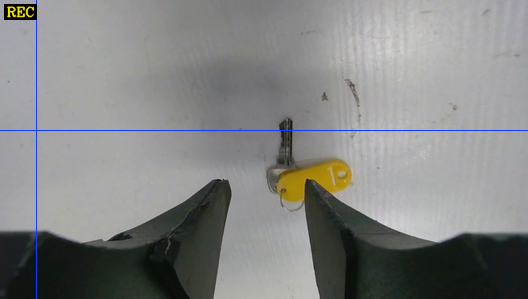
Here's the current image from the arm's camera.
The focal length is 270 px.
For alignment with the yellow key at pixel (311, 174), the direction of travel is right.
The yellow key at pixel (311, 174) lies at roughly 16 cm from the camera.
